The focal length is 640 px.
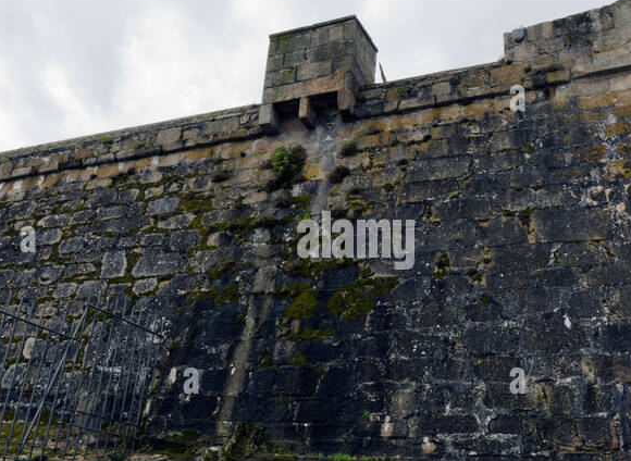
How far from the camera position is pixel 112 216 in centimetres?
966

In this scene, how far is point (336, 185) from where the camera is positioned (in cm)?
826

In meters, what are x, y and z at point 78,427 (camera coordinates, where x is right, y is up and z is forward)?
(-2.54, -2.14, 6.92)

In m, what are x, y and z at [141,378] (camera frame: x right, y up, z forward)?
(-2.03, -1.76, 7.56)

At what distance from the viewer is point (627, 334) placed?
580cm

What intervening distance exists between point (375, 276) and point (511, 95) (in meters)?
2.79

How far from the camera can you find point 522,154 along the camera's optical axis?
24.2 feet

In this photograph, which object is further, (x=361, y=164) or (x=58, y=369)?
(x=361, y=164)

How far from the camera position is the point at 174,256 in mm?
8755

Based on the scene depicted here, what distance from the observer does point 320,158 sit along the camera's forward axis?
8.62 meters

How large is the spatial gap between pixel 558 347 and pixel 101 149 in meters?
7.59

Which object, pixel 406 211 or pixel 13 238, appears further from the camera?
pixel 13 238

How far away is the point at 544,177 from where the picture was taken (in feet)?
23.2

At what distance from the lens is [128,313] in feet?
27.6

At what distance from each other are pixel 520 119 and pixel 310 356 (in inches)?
147

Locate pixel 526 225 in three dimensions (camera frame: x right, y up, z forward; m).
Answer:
(2.30, 0.05, 6.86)

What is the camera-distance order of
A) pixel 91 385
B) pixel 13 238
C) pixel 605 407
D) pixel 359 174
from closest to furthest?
pixel 605 407 → pixel 91 385 → pixel 359 174 → pixel 13 238

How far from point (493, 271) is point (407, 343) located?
1199 millimetres

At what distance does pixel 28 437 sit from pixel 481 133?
6116mm

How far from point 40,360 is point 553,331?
565 cm

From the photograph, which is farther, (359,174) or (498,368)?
(359,174)

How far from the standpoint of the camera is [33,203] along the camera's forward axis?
1054 centimetres

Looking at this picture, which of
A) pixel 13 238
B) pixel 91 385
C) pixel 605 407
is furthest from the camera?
pixel 13 238
